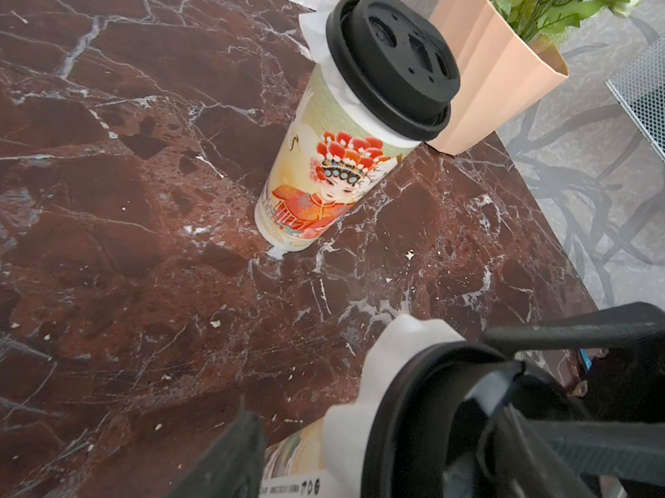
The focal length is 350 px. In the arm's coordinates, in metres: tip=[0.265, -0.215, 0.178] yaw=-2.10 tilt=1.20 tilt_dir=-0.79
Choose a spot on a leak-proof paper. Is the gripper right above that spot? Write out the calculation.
Leak-proof paper: pixel (391, 353)
Going straight down, the gripper lands at: (376, 429)
Gap right in the image ≈ 0.013 m
Gap up in the image ≈ 0.025 m
Image right, in the arm's axes = (cos(yaw), sin(yaw)) = (cos(-2.10), sin(-2.10)) = (-0.505, -0.863)
Image up, in the arm's axes = (-sin(yaw), cos(yaw)) = (0.863, -0.505)
Move = gap right × image right + gap up × image up = 0.013 × (-0.505, -0.863) + 0.025 × (0.863, -0.505) = (0.015, -0.024) m
New position = tip + move = (0.265, -0.215) + (0.015, -0.024) = (0.280, -0.239) m
Distance to move = √(0.015² + (-0.024)²) = 0.028 m
Lined up (within 0.02 m)? 0.028 ≥ 0.02, so no
